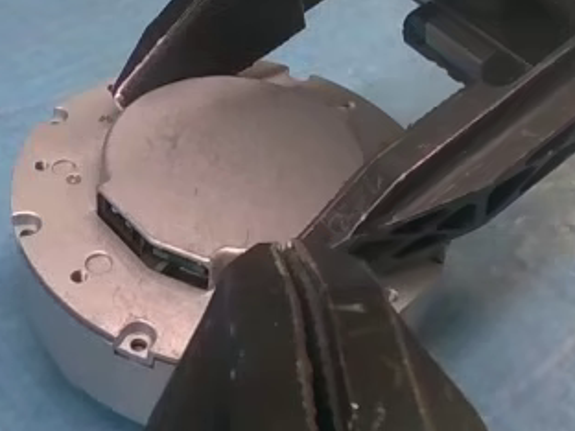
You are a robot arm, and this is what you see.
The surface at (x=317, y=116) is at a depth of 17 cm.
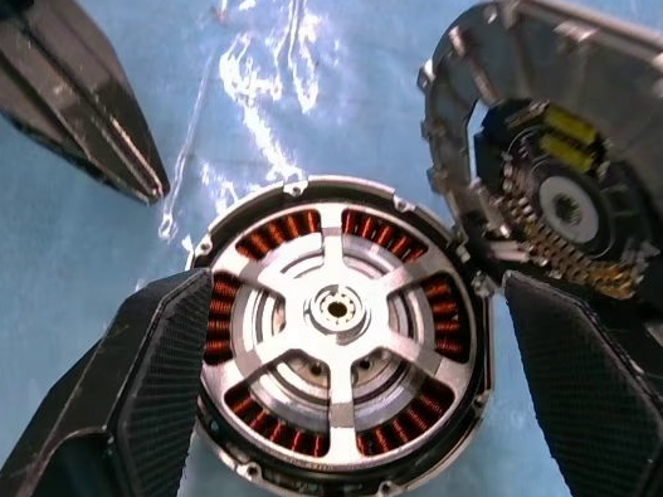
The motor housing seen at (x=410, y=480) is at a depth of 13 cm.
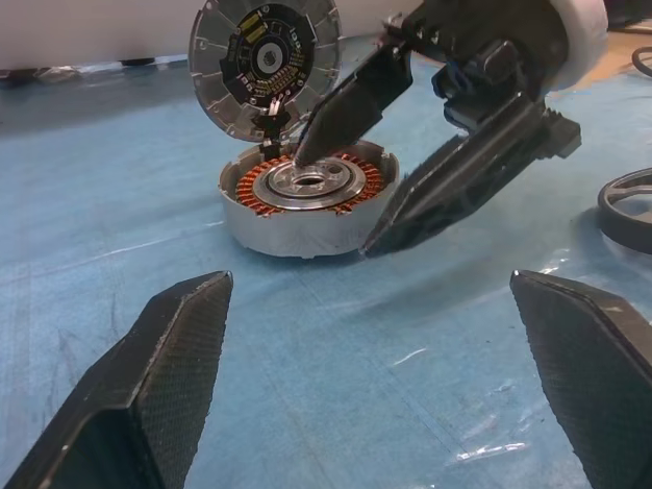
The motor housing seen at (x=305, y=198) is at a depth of 20 cm.
